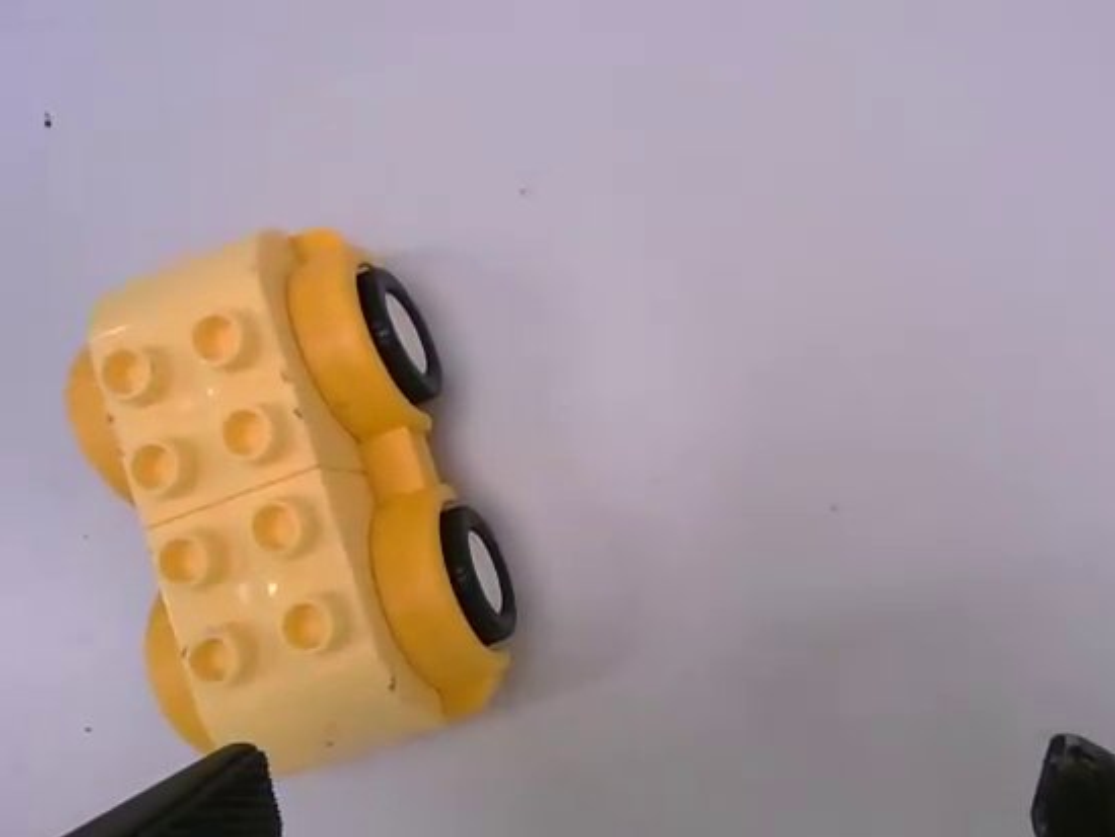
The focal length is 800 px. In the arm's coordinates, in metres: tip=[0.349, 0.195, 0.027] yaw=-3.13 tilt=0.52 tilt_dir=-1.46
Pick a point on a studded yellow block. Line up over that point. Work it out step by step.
Studded yellow block: pixel (236, 404)
Spot straight below the gripper: (673, 691)
Offset right in the image ≈ -0.068 m
Offset up in the image ≈ 0.053 m
Image right, in the arm's axes = (cos(yaw), sin(yaw)) = (cos(-3.13), sin(-3.13)) = (-1.000, -0.012)
Image up, in the arm's axes = (-sin(yaw), cos(yaw)) = (0.012, -1.000)
Move = offset right · image right + offset up · image up = -0.068 · (-1.000, -0.012) + 0.053 · (0.012, -1.000) = (0.069, -0.052) m
Goal = tip + move = (0.349, 0.195) + (0.069, -0.052) = (0.418, 0.143) m
Distance to move = √(0.069² + (-0.052)²) = 0.086 m
Lined up to begin with (within 0.02 m)? 0.086 ≥ 0.02, so no
